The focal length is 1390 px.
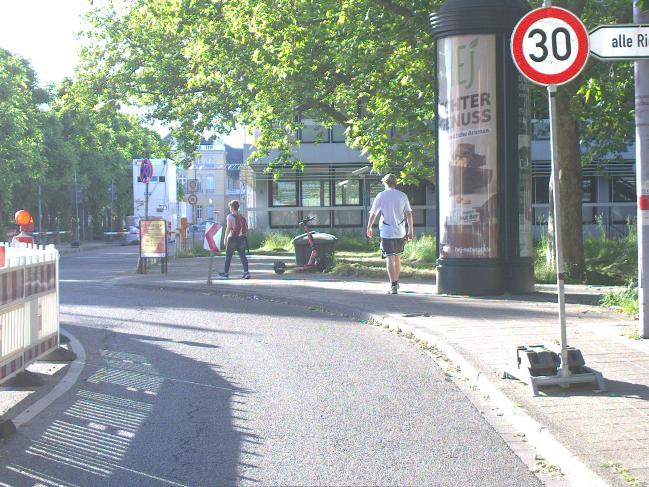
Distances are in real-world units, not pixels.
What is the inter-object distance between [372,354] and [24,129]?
158ft

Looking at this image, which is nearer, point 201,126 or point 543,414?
point 543,414

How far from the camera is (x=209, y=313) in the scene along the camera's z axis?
20075mm

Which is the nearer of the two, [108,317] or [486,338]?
[486,338]

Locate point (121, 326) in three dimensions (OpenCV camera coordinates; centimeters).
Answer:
(-267, 108, 1828)

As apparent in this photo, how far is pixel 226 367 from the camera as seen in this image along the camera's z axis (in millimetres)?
13519

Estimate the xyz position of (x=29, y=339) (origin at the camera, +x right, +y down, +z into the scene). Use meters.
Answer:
(-2.52, 0.82, 11.85)

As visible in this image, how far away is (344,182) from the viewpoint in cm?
6096

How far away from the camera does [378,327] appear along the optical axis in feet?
57.4

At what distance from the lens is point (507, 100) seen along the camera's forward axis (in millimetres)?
21228

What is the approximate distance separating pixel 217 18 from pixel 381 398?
18.7m

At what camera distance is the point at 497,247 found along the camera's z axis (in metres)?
21.2

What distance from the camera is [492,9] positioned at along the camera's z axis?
21093 mm

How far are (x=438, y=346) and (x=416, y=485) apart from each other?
285 inches

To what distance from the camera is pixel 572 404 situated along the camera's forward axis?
9.93 metres

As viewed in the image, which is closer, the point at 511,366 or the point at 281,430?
the point at 281,430

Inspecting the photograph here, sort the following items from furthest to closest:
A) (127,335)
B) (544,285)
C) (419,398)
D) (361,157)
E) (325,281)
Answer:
(361,157) → (325,281) → (544,285) → (127,335) → (419,398)

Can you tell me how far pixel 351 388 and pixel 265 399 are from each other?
37.2 inches

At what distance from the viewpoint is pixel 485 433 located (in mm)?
9466

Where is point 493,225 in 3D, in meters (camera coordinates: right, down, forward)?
(2.57, -0.27, 21.23)

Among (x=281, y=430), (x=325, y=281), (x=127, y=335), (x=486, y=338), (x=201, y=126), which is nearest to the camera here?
(x=281, y=430)

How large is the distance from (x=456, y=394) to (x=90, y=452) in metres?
3.74

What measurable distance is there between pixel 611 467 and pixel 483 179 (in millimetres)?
13873
